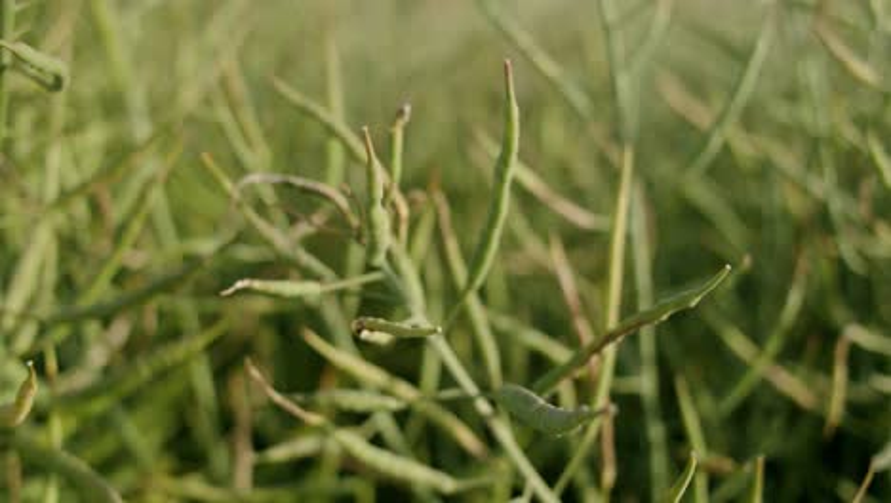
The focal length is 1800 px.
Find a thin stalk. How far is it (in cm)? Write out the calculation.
Position in the image: (608, 317)
Opposite edges: (558, 492), (631, 149)
Size in the image = √((631 - 558)² + (492 - 149)²) = 351 px
True size ≈ 11.2 cm
Distance from the camera = focal length × true size / size in the image = 1800 × 11.2 / 351 = 57.4 cm
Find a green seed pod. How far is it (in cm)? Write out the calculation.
Position in the image: (376, 208)
Opposite edges: (366, 128), (379, 265)
Size in the image = √((379 - 366)² + (265 - 128)²) = 138 px
True size ≈ 3.7 cm
Distance from the camera = focal length × true size / size in the image = 1800 × 3.7 / 138 = 48.3 cm
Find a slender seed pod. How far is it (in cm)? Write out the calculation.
Position in the image: (497, 199)
Opposite edges: (448, 322), (509, 60)
Size in the image = √((509 - 448)² + (322 - 60)²) = 269 px
True size ≈ 7.4 cm
Distance from the camera = focal length × true size / size in the image = 1800 × 7.4 / 269 = 49.5 cm
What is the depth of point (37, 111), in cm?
74.1
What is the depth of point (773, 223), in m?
0.766
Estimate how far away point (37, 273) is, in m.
0.646
